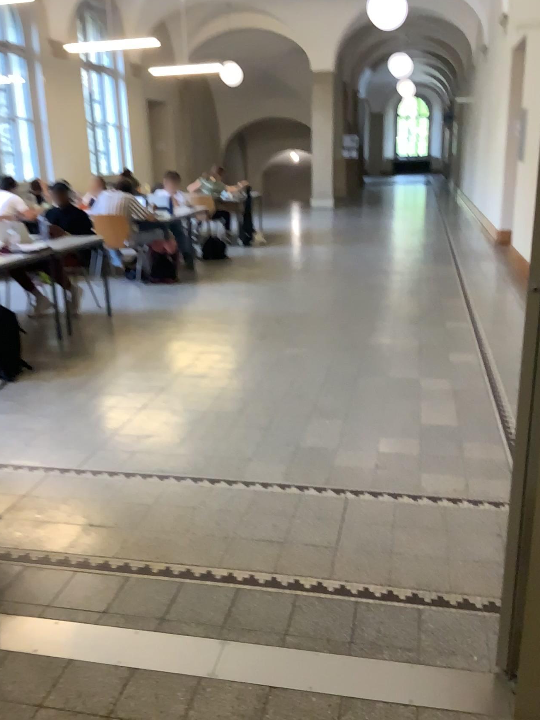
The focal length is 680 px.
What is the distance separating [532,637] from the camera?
1725 mm

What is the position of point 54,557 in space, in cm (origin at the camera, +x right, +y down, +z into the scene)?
(-81, 74, 255)

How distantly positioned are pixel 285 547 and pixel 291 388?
178 cm

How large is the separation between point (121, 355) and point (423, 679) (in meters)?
3.50

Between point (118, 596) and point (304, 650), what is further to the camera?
point (118, 596)

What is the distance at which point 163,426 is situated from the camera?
379 centimetres

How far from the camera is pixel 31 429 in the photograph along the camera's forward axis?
3.77 meters

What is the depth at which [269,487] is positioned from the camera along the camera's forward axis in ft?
10.1

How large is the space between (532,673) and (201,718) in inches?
34.0

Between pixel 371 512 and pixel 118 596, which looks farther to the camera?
pixel 371 512

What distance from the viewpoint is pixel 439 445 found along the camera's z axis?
3.46 metres

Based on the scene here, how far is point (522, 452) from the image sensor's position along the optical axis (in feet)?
5.64

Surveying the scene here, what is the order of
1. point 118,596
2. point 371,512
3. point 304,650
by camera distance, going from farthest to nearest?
1. point 371,512
2. point 118,596
3. point 304,650

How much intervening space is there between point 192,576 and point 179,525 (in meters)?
0.37

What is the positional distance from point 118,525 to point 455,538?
52.6 inches

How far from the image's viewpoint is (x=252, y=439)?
3602 mm

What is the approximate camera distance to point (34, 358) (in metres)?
4.87

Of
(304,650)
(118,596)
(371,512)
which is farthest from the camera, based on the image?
(371,512)

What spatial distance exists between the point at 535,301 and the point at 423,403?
248cm

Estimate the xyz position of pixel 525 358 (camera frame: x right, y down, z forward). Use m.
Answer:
(0.60, 0.00, 1.62)

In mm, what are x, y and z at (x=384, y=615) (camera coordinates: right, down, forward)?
(367, 820, 2191)

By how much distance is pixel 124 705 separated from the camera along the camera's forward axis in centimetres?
184
